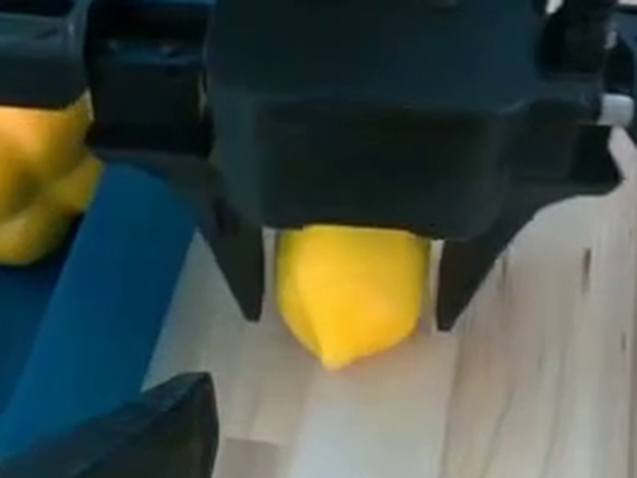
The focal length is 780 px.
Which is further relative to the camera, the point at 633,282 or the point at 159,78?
the point at 633,282

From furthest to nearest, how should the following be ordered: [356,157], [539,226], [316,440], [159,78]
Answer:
[539,226]
[316,440]
[159,78]
[356,157]

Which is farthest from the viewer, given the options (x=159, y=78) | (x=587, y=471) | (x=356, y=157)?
(x=587, y=471)

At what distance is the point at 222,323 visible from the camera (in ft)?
0.856

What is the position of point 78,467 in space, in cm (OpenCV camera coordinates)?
(-2.3, 2.2, 7.9)

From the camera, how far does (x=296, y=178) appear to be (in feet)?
0.417

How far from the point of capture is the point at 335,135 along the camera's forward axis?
0.118 meters

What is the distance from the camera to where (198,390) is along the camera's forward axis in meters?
0.104

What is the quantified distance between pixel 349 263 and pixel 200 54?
6.6 cm

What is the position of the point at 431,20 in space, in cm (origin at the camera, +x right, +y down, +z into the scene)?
(1.7, -3.3, 11.7)

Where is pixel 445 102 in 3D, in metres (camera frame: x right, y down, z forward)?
(0.018, -0.019, 0.110)

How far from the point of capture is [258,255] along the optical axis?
0.221 metres

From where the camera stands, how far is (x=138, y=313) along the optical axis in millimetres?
241

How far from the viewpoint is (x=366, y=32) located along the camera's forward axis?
11.7 cm

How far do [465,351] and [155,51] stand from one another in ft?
0.416

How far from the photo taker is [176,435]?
95mm

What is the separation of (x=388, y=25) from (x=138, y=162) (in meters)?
0.084

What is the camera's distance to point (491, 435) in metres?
0.223

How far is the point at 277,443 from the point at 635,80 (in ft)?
0.479

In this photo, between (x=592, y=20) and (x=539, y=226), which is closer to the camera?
(x=592, y=20)

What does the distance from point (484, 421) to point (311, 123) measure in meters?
0.140

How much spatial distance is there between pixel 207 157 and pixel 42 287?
12.8 centimetres
